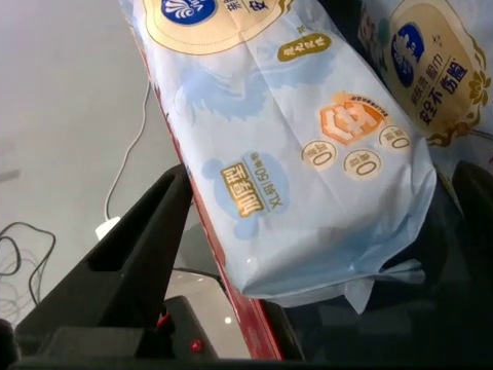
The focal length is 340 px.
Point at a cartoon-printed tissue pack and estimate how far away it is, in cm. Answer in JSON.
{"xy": [303, 148], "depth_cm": 10.4}
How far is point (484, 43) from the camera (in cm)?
14.2
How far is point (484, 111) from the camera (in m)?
0.15
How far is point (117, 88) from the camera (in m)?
1.40
